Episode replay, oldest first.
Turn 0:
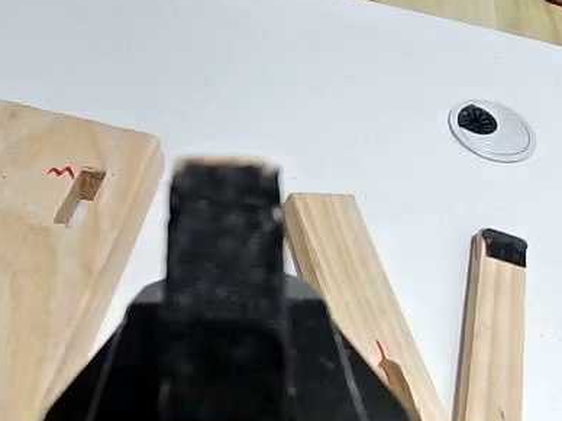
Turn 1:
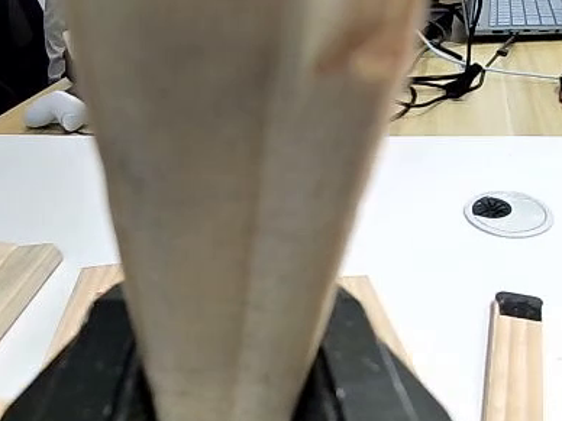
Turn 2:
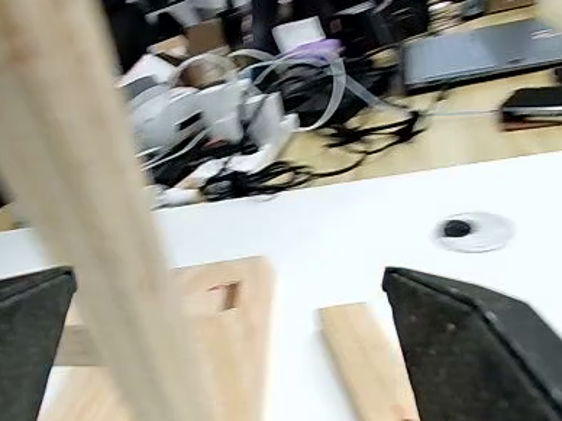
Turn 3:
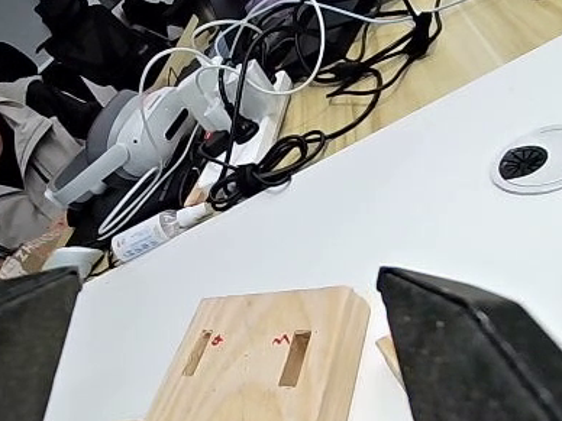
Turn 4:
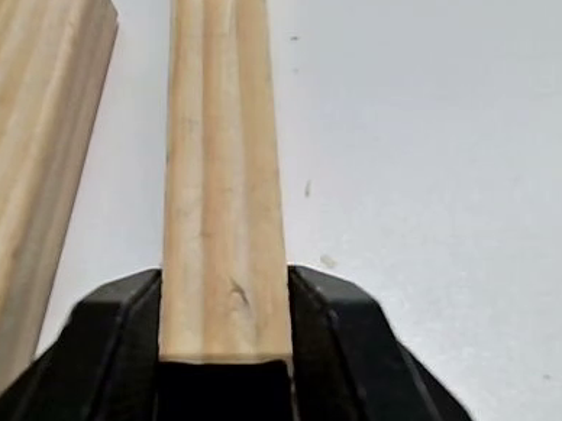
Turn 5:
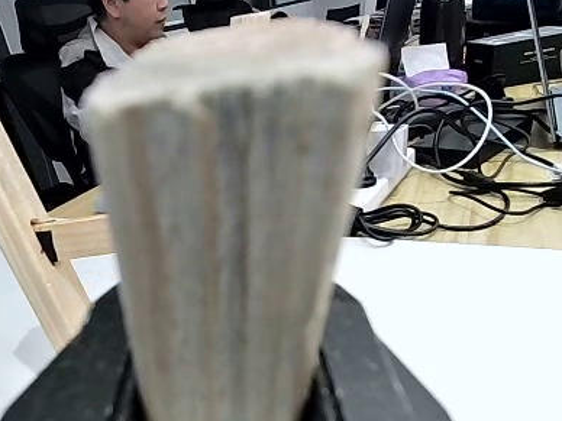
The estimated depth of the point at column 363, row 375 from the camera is 2.5 in.
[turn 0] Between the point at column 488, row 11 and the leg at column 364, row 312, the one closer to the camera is the leg at column 364, row 312.
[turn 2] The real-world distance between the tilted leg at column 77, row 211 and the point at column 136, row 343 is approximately 2.1 in.
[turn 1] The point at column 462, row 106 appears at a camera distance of 20.1 in.
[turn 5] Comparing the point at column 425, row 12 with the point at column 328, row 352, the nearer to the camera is the point at column 328, row 352.
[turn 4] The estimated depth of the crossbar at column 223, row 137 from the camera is 4.3 in.
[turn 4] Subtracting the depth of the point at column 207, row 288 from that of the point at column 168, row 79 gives 1.0 in.
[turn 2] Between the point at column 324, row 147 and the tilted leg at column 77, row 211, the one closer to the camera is the tilted leg at column 77, row 211.
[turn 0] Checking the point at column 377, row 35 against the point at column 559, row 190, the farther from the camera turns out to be the point at column 377, row 35.
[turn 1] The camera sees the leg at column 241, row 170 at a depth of 1.8 in.
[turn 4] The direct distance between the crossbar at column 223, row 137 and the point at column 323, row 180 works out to 1.0 in.
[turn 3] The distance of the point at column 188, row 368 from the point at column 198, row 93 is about 15.3 in.
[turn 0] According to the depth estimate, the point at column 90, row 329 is 7.0 in from the camera.
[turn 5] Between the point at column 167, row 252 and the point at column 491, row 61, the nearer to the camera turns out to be the point at column 167, row 252.
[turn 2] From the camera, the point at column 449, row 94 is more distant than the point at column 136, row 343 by 22.1 in.
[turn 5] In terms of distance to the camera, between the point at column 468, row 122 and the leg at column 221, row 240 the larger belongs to the point at column 468, row 122.
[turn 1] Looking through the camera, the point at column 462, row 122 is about 19.1 in away.
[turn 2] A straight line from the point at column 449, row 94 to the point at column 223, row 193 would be 15.0 in long.
